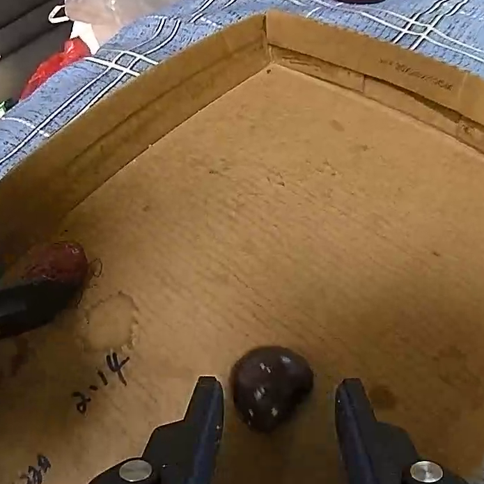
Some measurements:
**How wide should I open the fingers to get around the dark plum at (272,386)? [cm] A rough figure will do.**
3 cm.

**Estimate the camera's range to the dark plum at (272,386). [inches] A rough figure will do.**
5 in.

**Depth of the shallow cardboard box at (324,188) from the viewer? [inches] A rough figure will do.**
7 in.

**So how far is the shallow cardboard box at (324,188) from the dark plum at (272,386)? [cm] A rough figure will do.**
10 cm.

